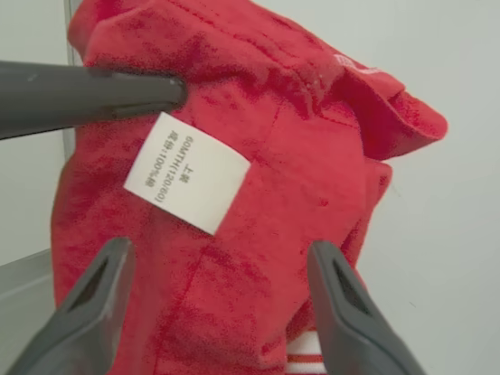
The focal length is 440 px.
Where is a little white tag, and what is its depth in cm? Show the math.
Location: (189, 170)
Endpoints: (141, 148), (234, 197)
Apparent span = √((234 − 141)² + (197 − 148)²) = 105 px
Physical span ≈ 3.1 cm
Distance from the camera = focal length × physical span / apparent span = 440 × 3.1 / 105 = 13.0 cm
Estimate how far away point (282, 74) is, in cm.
13.7
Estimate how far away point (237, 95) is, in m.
0.137
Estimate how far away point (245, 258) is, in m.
0.132
